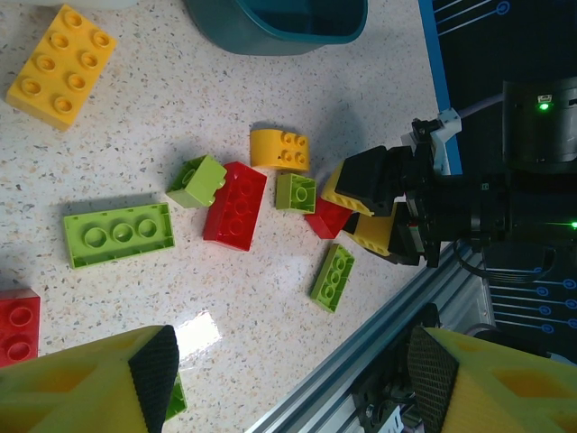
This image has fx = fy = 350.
Could you estimate how far the spot at (x=270, y=85) is from the camera?
A: 32.5 centimeters B: 16.7 centimeters
Answer:
A: 32.5 centimeters
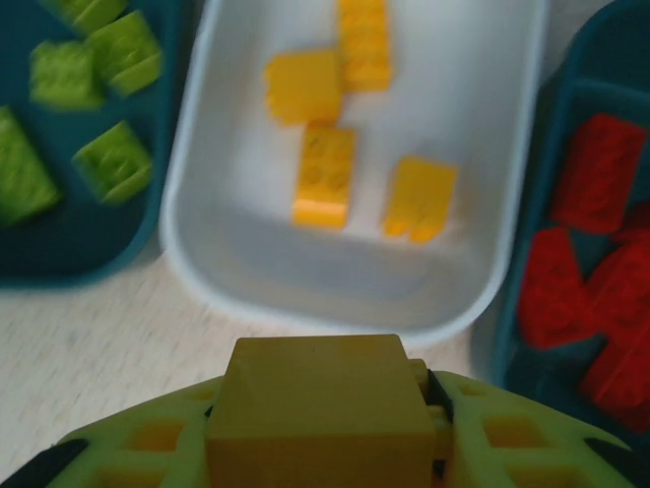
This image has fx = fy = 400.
Could you estimate how far the spot at (x=403, y=456) is from the camera?
A: 0.6 centimeters B: 6.6 centimeters C: 3.0 centimeters D: 1.4 centimeters
Answer:
B: 6.6 centimeters
